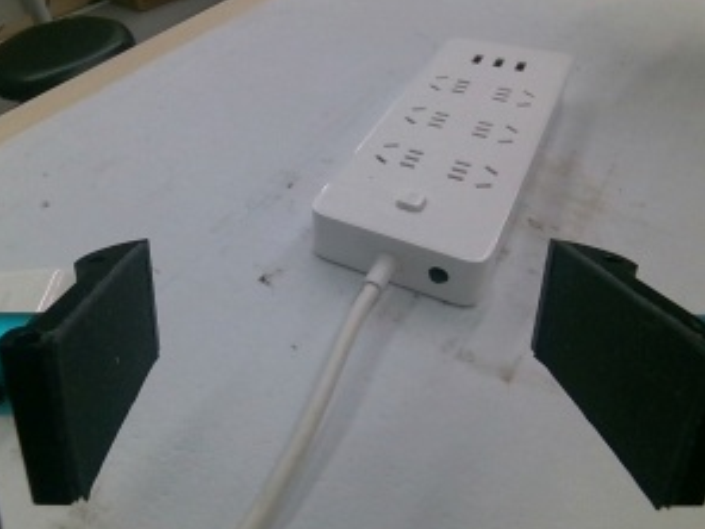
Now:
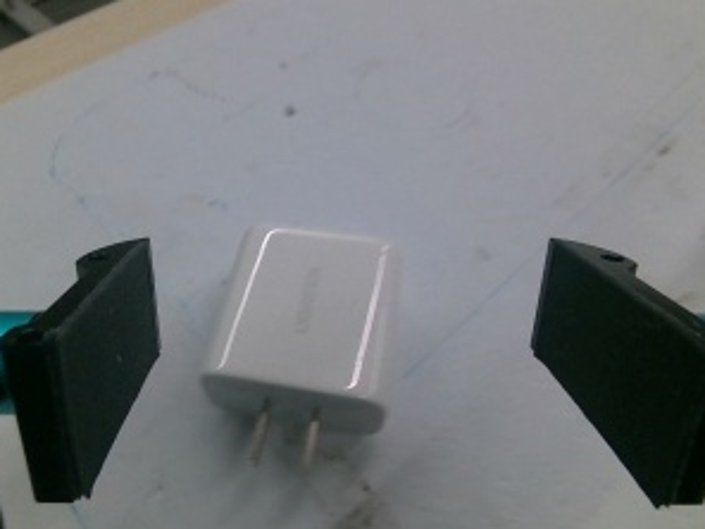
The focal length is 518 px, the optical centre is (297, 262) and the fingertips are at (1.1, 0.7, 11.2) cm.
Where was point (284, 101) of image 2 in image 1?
[42, 198]
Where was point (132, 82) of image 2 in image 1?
out of view
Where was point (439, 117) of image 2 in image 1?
[147, 191]
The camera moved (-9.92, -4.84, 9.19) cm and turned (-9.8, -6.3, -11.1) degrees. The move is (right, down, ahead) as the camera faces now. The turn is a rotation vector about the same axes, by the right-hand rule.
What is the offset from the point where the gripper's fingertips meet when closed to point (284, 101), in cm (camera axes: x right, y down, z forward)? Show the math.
Match in image 1: (42, 198)
Lens distortion: small
With the camera's turn undone = (42, 198) rotated by (9.8, 6.3, 11.1) degrees = (125, 68)
Disparity in x = 125 − 284 = -159 px
Pixels from centre = 125 − 297 = -172 px
Depth = (focal length × move right − pixels from centre × move ahead) ÷ disparity = (518 × (-9.92) − (-172) × 9.19) ÷ (-159) = (-5138.56 − (-1580.68)) ÷ (-159) = -3557.88 ÷ (-159) = 22.4 cm
Right of the camera = (x − centre x) × depth ÷ focal length = (284 − 297) × 22.4 ÷ 518 = -0.6 cm
Down from the camera = (y − centre y) × depth ÷ focal length = (101 − 262) × 22.4 ÷ 518 = -7.0 cm
From the fingertips = (right, down, depth) − fingertips = (-0.6, -7.0, 22.4) − (1.1, 0.7, 11.2) = (-1.7, -7.7, 11.2) cm
Would the fingertips close on that exact spot? no
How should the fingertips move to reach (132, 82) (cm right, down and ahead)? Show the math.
Match in image 1: out of view, so can't triangulate
Depth ≈ 23.2 cm
Right of the camera ≈ -7.5 cm
Down from the camera ≈ -8.2 cm
From the fingertips = (right, down, depth) − fingertips = (-7.5, -8.2, 23.2) − (1.1, 0.7, 11.2) = (-8.6, -8.9, 12.0) cm
Would the fingertips close on that exact spot? no
